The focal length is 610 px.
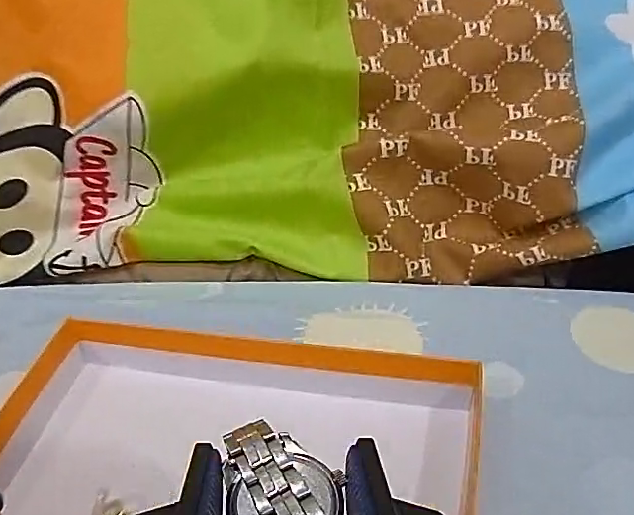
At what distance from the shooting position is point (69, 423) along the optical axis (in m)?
0.278

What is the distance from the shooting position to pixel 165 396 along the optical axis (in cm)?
29.0

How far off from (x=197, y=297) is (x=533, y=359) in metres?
0.192

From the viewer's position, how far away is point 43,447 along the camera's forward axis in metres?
0.266

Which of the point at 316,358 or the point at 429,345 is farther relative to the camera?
the point at 429,345

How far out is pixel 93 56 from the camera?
1.217ft

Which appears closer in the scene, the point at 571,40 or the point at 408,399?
the point at 408,399

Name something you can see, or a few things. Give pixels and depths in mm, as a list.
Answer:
- silver watch (286, 509): 117 mm

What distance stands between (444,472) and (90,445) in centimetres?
16.3

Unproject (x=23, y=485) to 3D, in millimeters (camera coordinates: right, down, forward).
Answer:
(-136, 104, 247)

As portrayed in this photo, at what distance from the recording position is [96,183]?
40.2 cm

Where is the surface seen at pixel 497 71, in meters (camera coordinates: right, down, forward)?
(0.114, -0.118, 0.364)

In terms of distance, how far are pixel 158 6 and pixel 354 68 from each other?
0.133m

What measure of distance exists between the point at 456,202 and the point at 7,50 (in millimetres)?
315

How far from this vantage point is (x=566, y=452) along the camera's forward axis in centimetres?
24.5

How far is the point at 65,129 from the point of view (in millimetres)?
381

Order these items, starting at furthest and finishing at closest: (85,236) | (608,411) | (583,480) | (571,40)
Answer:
(85,236)
(571,40)
(608,411)
(583,480)

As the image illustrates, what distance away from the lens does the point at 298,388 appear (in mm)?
286
